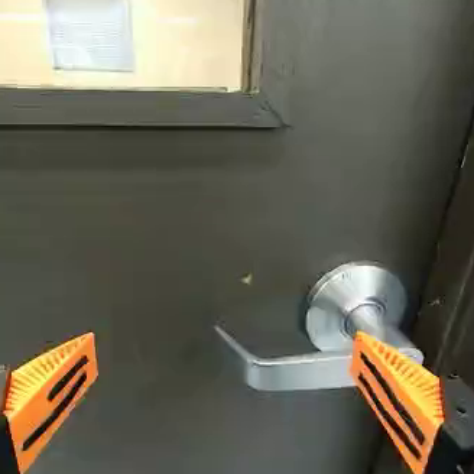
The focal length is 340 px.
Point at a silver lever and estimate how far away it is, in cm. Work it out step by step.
Location: (357, 298)
Endpoints: (306, 299), (337, 388)
Apparent size = sqrt((337 - 306)^2 + (388 - 299)^2) = 94 px
Real size: about 7.4 cm
Depth = focal length * real size / apparent size = 340 * 7.4 / 94 = 26.8 cm
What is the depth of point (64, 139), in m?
0.213
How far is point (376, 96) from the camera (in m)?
0.227
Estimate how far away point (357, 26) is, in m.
0.209
